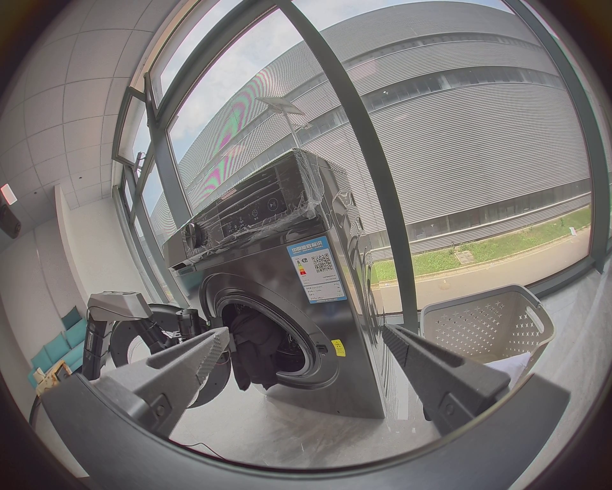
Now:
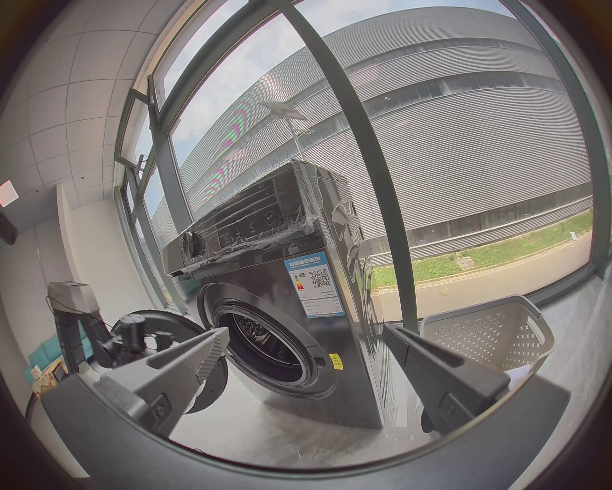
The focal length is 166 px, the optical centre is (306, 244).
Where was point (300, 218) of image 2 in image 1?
[302, 203]
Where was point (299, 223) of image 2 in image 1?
[301, 208]
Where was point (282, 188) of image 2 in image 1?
[284, 175]
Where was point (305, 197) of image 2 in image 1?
[307, 184]
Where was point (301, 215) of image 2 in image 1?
[303, 200]
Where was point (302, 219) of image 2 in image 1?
[304, 205]
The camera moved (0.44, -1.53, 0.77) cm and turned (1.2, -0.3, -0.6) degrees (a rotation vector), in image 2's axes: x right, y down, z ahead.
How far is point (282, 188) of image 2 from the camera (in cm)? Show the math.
In image 1: (284, 175)
Lens distortion: small
Without the rotation = (284, 175) rotated by (-1.2, 0.3, 0.6) degrees = (286, 179)
Disparity in y = 179 - 188 = -9 px, too small to triangulate
Depth by eye ≈ 19.9 cm
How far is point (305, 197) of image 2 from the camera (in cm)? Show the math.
In image 1: (307, 184)
Lens distortion: small
Without the rotation = (307, 184) rotated by (-1.2, 0.3, 0.6) degrees = (308, 188)
Disparity in y = 188 - 197 = -9 px, too small to triangulate
Depth by eye ≈ 19.3 cm
